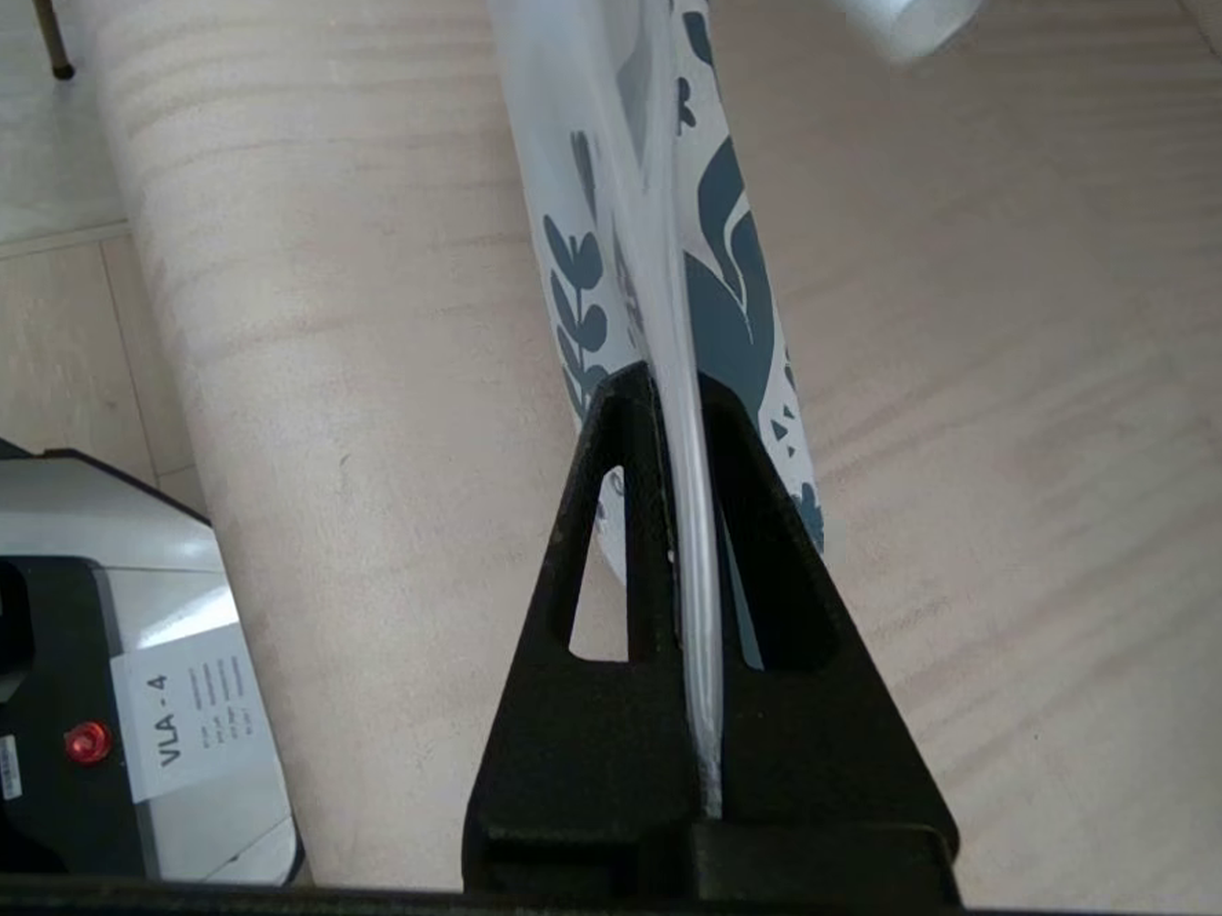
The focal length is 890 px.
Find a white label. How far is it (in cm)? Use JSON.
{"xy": [186, 683], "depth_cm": 65.2}
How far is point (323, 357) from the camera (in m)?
0.206
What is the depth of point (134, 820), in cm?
61.1
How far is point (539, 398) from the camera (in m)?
0.210
